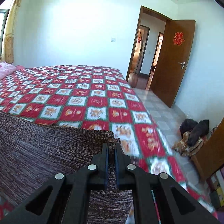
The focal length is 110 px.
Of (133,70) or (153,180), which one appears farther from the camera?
(133,70)

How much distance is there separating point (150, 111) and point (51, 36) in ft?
7.99

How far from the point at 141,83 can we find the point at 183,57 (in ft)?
5.77

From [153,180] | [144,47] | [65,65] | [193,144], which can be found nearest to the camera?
[153,180]

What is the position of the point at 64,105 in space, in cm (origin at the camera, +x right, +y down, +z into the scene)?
(-20.4, -3.2, 42.7)

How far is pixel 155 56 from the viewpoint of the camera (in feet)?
11.41

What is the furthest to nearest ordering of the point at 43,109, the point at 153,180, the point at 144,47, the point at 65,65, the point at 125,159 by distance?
the point at 144,47
the point at 65,65
the point at 43,109
the point at 125,159
the point at 153,180

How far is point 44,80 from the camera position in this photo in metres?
0.65

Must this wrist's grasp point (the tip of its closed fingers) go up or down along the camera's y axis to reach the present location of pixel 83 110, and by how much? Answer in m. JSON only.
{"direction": "up", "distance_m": 0.051}

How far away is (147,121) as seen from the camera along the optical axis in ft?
1.38

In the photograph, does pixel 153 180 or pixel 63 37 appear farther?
pixel 63 37

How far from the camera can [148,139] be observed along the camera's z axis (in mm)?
328

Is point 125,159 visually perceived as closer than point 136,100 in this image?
Yes

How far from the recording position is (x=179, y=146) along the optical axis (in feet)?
3.41

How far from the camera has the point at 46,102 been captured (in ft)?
1.38

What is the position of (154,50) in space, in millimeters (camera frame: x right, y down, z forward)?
(1655, -2386, 3372)

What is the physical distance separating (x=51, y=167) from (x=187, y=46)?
234.5 cm

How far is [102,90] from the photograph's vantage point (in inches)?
23.96

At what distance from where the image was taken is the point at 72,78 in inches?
28.54

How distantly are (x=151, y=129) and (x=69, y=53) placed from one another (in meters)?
2.14

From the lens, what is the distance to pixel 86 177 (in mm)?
61

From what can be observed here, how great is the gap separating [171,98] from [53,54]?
2.58 metres

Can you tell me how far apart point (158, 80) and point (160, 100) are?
535 mm

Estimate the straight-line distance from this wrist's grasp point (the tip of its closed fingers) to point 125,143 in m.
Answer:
0.19

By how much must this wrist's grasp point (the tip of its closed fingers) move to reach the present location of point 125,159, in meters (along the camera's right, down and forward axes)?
(0.013, -0.004, -0.043)

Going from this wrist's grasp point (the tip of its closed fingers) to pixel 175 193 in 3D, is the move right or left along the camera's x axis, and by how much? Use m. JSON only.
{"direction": "right", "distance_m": 0.043}

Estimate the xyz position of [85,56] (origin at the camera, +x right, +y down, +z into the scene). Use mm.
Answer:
(-522, -1132, 1890)
